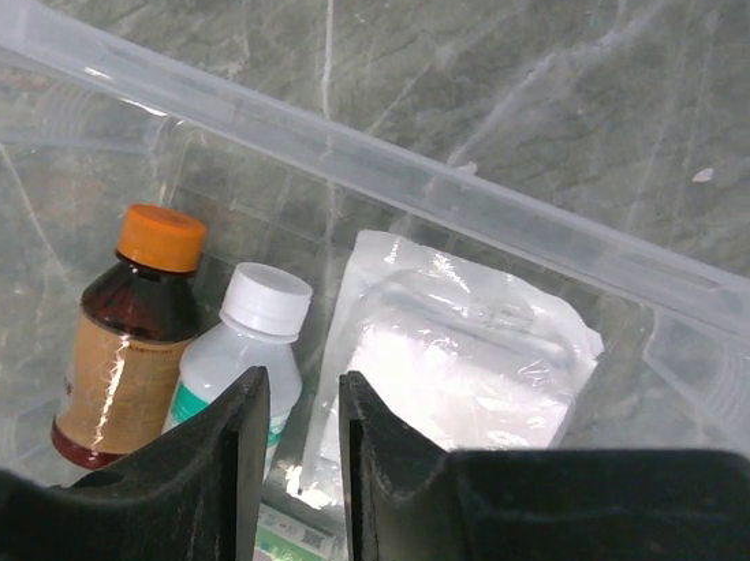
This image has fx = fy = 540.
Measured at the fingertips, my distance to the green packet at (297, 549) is 10.8 cm.
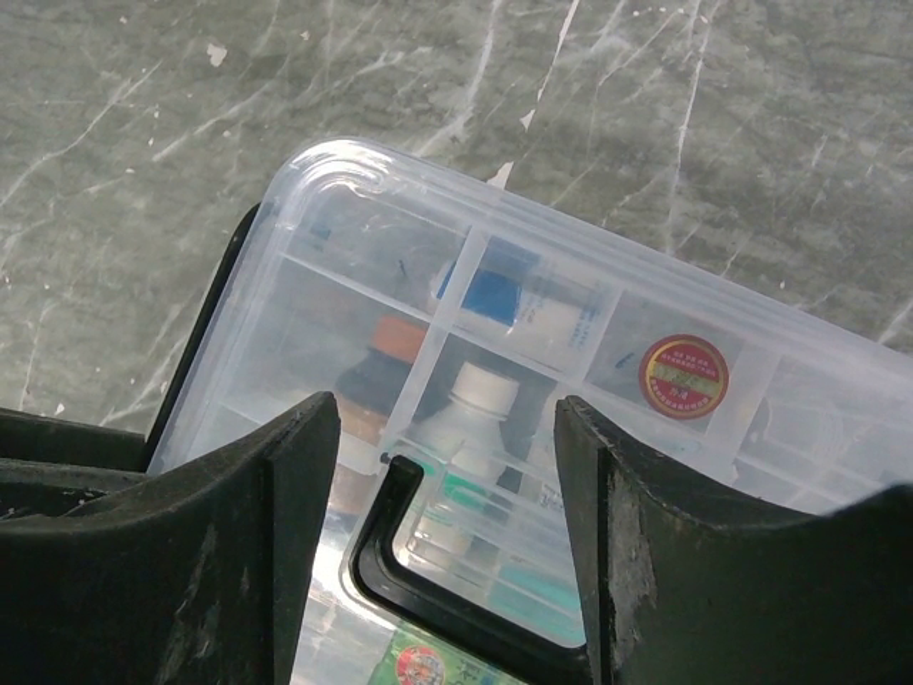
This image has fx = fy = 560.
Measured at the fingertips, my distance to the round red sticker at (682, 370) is 6.3 cm.
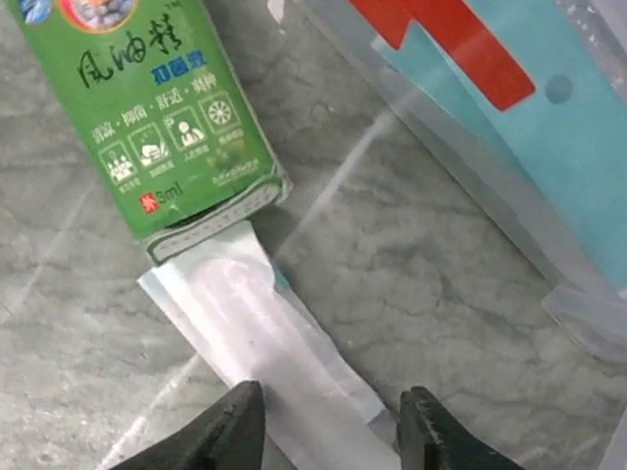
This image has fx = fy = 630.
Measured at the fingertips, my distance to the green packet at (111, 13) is 9.2 cm.
